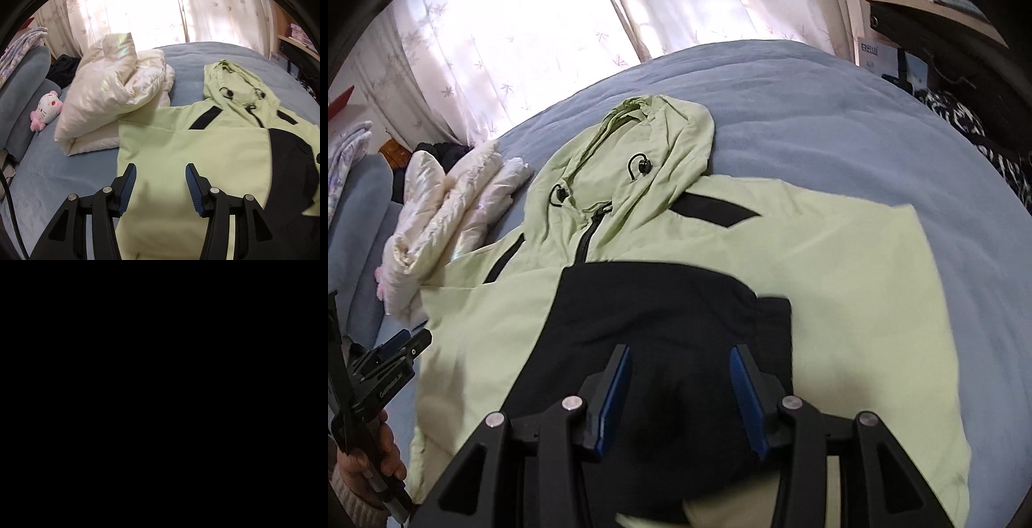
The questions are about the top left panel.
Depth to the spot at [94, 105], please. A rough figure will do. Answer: Looks like 6 inches.
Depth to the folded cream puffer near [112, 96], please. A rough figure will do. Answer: Looks like 6 inches.
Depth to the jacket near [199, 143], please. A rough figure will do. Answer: Looks like 8 inches.
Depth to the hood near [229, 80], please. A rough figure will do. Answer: Looks like 12 inches.
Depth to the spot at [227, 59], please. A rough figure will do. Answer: Looks like 18 inches.
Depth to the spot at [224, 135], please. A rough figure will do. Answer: Looks like 8 inches.
